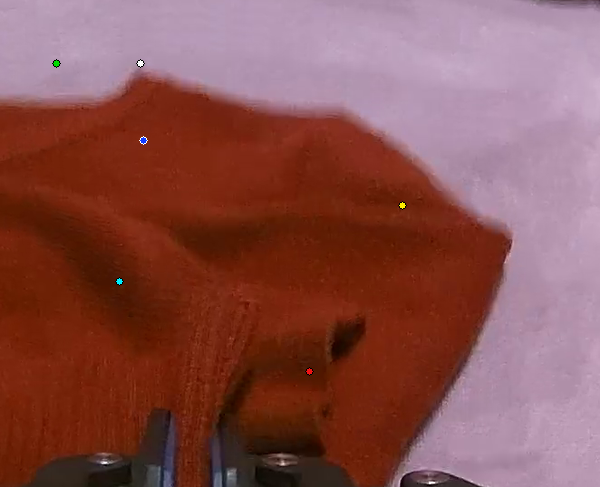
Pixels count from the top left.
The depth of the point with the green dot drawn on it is 0.375 m.
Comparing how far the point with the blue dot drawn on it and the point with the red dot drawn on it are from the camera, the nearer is the point with the red dot drawn on it.
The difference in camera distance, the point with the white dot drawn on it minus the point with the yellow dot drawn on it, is 0.125 m.
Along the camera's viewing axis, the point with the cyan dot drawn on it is 0.222 m out.
